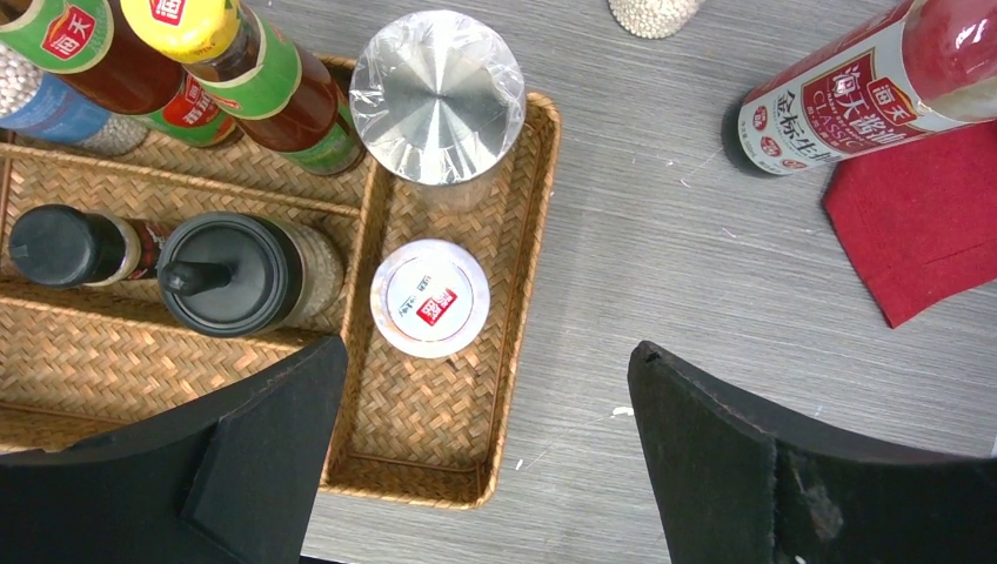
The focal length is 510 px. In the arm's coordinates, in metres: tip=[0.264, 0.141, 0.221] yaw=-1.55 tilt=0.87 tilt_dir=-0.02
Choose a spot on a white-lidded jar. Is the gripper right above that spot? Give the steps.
White-lidded jar: at (430, 297)
Where the gripper would land: (476, 321)
Gap right in the picture ≈ -0.023 m
Gap up in the picture ≈ 0.012 m
Picture right, in the arm's axes = (cos(yaw), sin(yaw)) = (cos(-1.55), sin(-1.55)) = (0.021, -1.000)
Picture up, in the arm's axes = (-sin(yaw), cos(yaw)) = (1.000, 0.021)
Move = gap right × picture right + gap up × picture up = -0.023 × (0.021, -1.000) + 0.012 × (1.000, 0.021) = (0.012, 0.023) m
Goal = tip + move = (0.264, 0.141) + (0.012, 0.023) = (0.276, 0.164) m
Length of the move = √(0.012² + 0.023²) = 0.026 m
Lined up (within 0.02 m)? 0.026 ≥ 0.02, so no
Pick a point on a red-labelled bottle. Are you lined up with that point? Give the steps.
Red-labelled bottle: at (863, 88)
Where the gripper would land: (476, 321)
Gap right in the picture ≈ 0.177 m
Gap up in the picture ≈ 0.108 m
Picture right, in the arm's axes = (cos(yaw), sin(yaw)) = (cos(-1.55), sin(-1.55)) = (0.021, -1.000)
Picture up, in the arm's axes = (-sin(yaw), cos(yaw)) = (1.000, 0.021)
Move = gap right × picture right + gap up × picture up = 0.177 × (0.021, -1.000) + 0.108 × (1.000, 0.021) = (0.112, -0.175) m
Goal = tip + move = (0.264, 0.141) + (0.112, -0.175) = (0.376, -0.034) m
Length of the move = √(0.112² + (-0.175)²) = 0.208 m
Lined up (within 0.02 m)? 0.208 ≥ 0.02, so no
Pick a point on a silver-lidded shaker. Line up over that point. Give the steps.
Silver-lidded shaker: at (437, 96)
Where the gripper would land: (476, 321)
Gap right in the picture ≈ -0.015 m
Gap up in the picture ≈ 0.092 m
Picture right, in the arm's axes = (cos(yaw), sin(yaw)) = (cos(-1.55), sin(-1.55)) = (0.021, -1.000)
Picture up, in the arm's axes = (-sin(yaw), cos(yaw)) = (1.000, 0.021)
Move = gap right × picture right + gap up × picture up = -0.015 × (0.021, -1.000) + 0.092 × (1.000, 0.021) = (0.092, 0.017) m
Goal = tip + move = (0.264, 0.141) + (0.092, 0.017) = (0.356, 0.158) m
Length of the move = √(0.092² + 0.017²) = 0.094 m
Lined up to begin with (within 0.02 m)? 0.094 ≥ 0.02, so no
